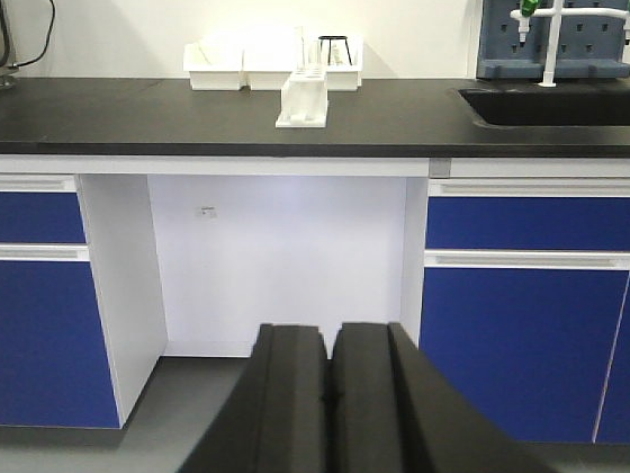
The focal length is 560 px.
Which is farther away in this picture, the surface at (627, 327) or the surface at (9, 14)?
the surface at (9, 14)
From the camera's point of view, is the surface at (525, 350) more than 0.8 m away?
yep
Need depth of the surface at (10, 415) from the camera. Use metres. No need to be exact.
1.3 m
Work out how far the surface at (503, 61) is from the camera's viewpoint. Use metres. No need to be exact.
1.5 m
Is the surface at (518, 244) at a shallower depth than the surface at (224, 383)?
yep
